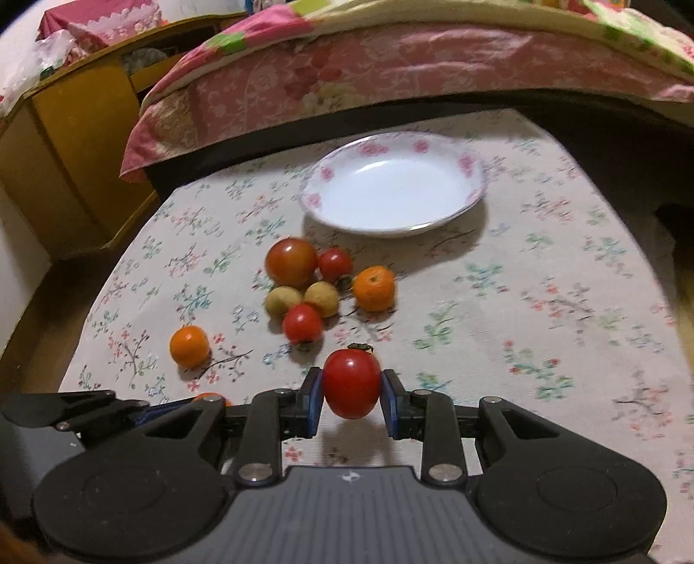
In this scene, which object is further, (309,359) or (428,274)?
(428,274)

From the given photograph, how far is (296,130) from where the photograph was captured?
0.416m

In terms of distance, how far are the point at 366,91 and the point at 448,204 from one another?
0.696 feet

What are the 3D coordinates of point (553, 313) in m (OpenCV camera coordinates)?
(0.149, 0.008, 0.203)

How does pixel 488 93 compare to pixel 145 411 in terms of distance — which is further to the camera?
pixel 488 93

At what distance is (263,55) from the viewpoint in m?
0.347

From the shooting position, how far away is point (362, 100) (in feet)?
1.212

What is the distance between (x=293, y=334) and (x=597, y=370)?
214 millimetres

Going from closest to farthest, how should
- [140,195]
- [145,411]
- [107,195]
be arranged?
1. [145,411]
2. [107,195]
3. [140,195]

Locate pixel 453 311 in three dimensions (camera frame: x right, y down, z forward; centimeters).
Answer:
(7.4, 0.7, 22.6)

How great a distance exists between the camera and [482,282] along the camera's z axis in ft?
0.771

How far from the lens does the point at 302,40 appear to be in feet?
1.080

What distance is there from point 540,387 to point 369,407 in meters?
0.121

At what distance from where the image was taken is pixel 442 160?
0.324 m

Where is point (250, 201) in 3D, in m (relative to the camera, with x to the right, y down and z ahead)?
(-0.126, -0.126, 0.382)

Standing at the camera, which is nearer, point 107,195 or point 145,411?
point 145,411

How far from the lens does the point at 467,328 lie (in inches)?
8.46

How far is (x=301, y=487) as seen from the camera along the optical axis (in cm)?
5.3

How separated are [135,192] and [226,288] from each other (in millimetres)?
798

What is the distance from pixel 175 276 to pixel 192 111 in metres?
0.290

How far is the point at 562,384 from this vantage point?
17.1 centimetres

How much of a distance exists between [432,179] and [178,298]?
0.948 feet

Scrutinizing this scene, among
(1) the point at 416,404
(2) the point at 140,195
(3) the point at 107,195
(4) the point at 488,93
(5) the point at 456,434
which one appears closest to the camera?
(5) the point at 456,434
